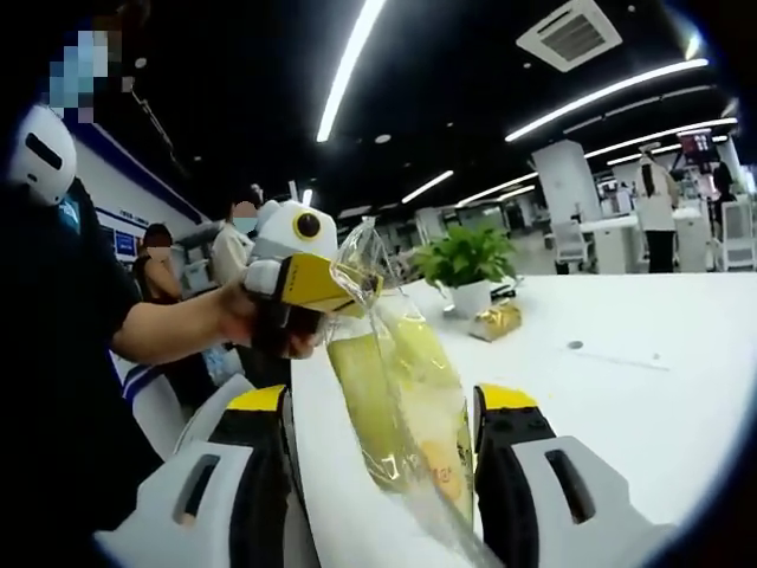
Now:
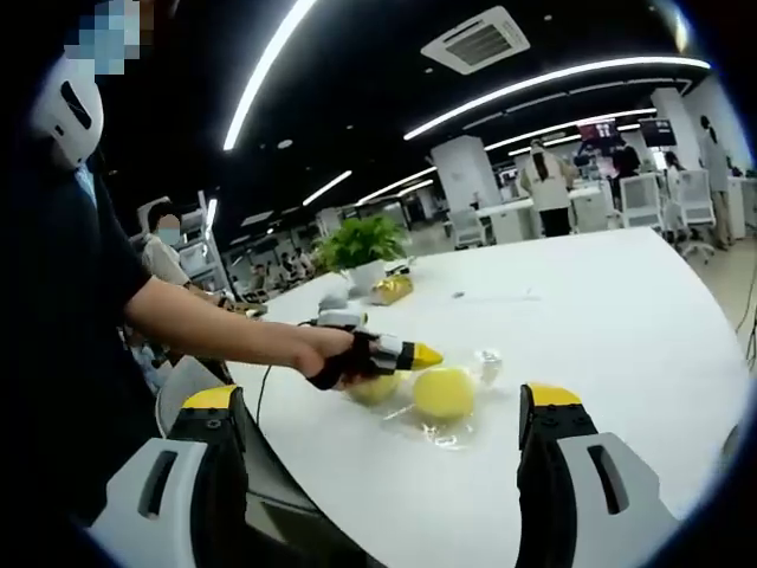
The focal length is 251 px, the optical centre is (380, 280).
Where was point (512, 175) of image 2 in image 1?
[612, 187]
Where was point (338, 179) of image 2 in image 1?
[439, 178]
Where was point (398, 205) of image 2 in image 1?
[497, 210]
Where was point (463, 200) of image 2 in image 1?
[564, 211]
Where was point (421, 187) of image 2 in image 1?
[522, 193]
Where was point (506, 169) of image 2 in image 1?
[605, 180]
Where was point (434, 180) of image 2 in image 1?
[535, 186]
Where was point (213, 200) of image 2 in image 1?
[308, 191]
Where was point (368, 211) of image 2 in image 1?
[467, 213]
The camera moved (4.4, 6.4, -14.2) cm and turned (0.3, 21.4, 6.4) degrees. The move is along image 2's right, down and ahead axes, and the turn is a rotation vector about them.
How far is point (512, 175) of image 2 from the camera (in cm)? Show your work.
Match in image 1: (612, 187)
Lens distortion: too large to triangulate
Estimated depth ≈ 491.9 cm
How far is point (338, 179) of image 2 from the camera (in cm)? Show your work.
Match in image 1: (439, 178)
Lens distortion: too large to triangulate
Estimated depth ≈ 513.6 cm
